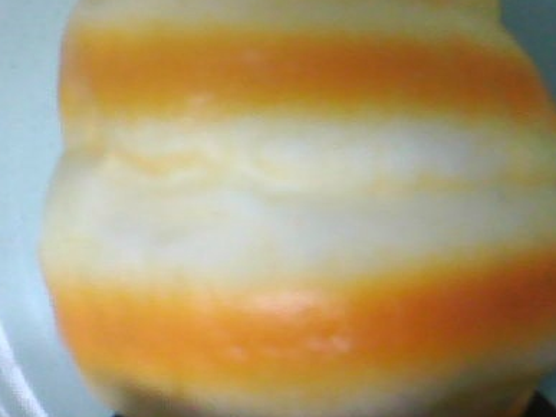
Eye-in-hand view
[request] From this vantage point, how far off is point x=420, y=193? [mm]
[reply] about 76 mm
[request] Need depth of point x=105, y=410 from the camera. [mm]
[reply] about 135 mm
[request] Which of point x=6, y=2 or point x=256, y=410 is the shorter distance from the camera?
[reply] point x=256, y=410
